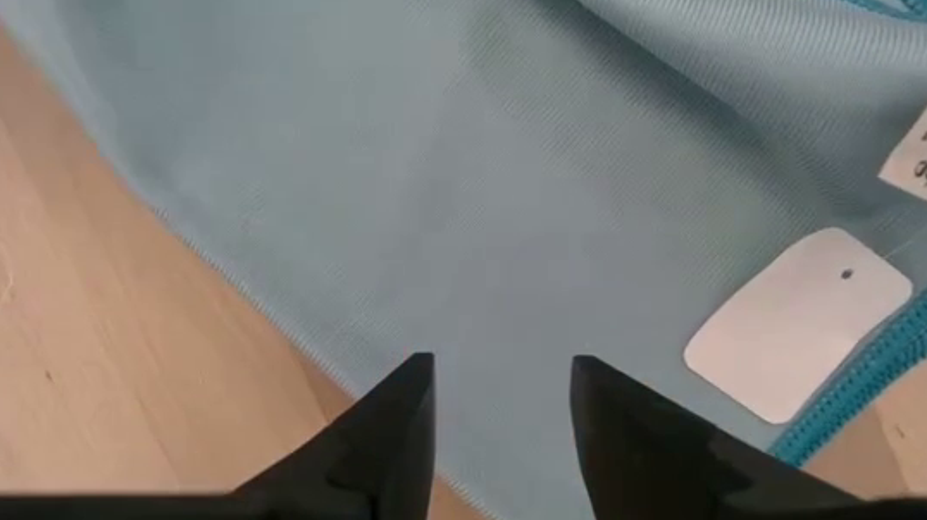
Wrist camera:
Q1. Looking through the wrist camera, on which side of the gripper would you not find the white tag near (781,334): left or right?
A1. Left.

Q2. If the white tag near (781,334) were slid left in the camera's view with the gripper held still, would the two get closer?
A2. Yes.

